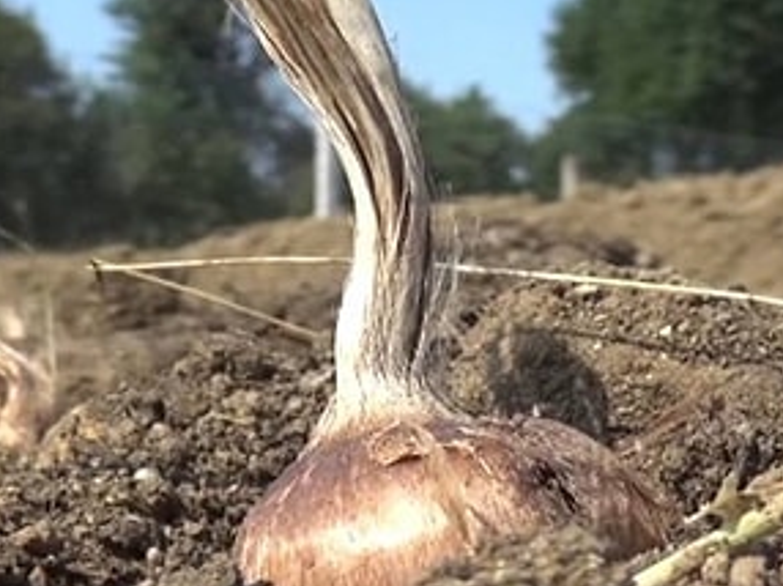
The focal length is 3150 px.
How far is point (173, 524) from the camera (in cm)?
52.8
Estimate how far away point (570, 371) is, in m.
0.55
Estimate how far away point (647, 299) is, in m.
0.56
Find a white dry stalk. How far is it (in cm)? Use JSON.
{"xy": [570, 280], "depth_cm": 56.4}
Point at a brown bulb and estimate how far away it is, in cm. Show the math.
Location: (431, 510)
Endpoints: (239, 554), (639, 477)
Size in pixels = √((639 − 239)² + (554 − 477)²) = 407 px
Real size ≈ 6.0 cm
Distance from the camera = focal length × real size / size in pixels = 3150 × 6.0 / 407 = 46.4 cm
